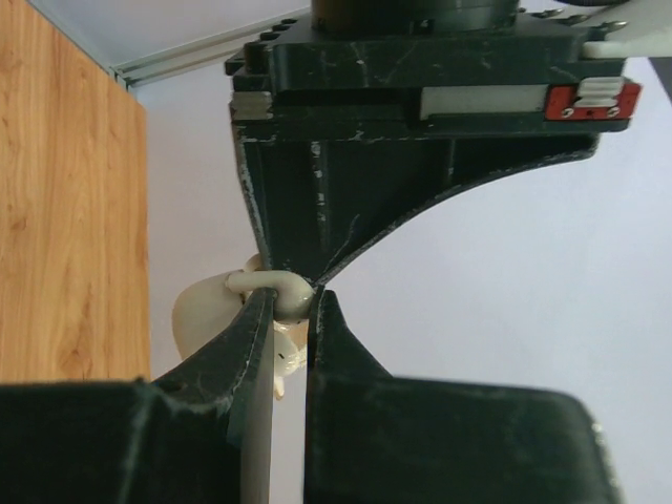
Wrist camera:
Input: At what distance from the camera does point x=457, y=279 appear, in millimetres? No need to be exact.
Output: 606 mm
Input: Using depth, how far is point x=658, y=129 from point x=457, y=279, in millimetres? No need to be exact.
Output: 320 mm
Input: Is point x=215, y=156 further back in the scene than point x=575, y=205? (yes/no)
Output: yes
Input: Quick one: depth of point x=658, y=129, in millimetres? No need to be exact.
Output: 603 mm
